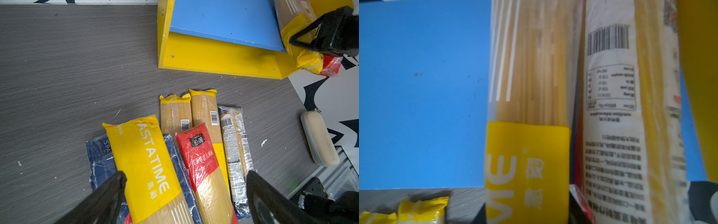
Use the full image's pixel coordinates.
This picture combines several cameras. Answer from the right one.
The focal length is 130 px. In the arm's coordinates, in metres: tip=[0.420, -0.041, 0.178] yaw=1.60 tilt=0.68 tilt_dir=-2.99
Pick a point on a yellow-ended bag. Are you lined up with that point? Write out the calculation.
Yellow-ended bag: at (528, 77)
Spot straight below the gripper: (529, 184)
Error right in the image: about 0.002 m
Error up in the image: about 0.066 m
Image right, in the arm's axes = (cos(yaw), sin(yaw)) = (cos(1.60), sin(1.60)) = (-0.029, 1.000)
Image up, in the arm's axes = (-sin(yaw), cos(yaw)) = (-1.000, -0.029)
Move = error right * image right + error up * image up = 0.002 * (-0.029, 1.000) + 0.066 * (-1.000, -0.029) = (-0.066, 0.000) m
Goal = tip + move = (0.420, -0.041) + (-0.066, 0.000) = (0.354, -0.041) m
Length of the move = sqrt((-0.066)^2 + 0.000^2) = 0.066 m
Lined up (within 0.02 m)? 0.066 >= 0.02, so no
